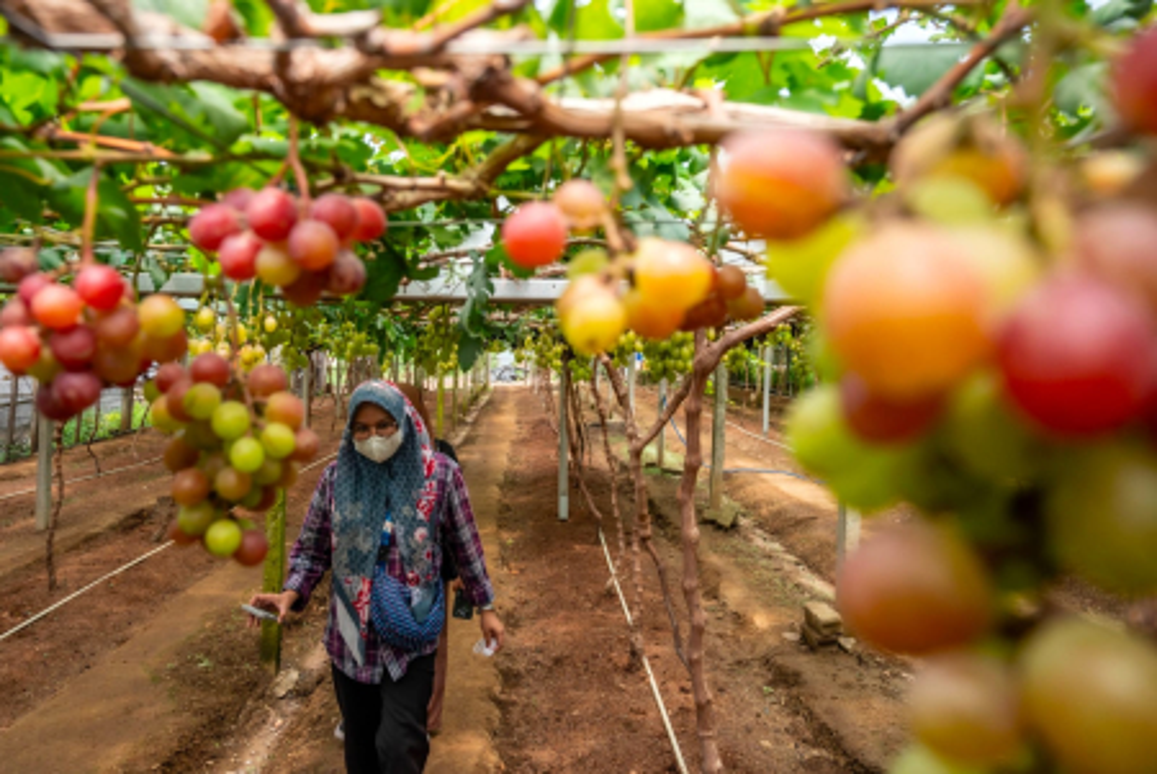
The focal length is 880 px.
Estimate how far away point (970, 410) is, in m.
0.255
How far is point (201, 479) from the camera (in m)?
0.459
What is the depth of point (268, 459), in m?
0.462
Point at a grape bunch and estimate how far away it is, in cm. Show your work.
Position in the image: (644, 271)
Edges: (502, 227), (754, 317)
Span in pixels = √((754 − 502)² + (317 − 227)²) = 268 px
True span ≈ 10.4 cm
Distance from the camera = focal length × true span / span in pixels = 880 × 10.4 / 268 = 34.1 cm
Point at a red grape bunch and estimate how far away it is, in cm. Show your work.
Position in the image: (227, 448)
Edges: (219, 356), (240, 561)
Span in pixels = √((240 − 219)² + (561 − 356)²) = 206 px
True span ≈ 10.8 cm
Distance from the camera = focal length × true span / span in pixels = 880 × 10.8 / 206 = 46.1 cm
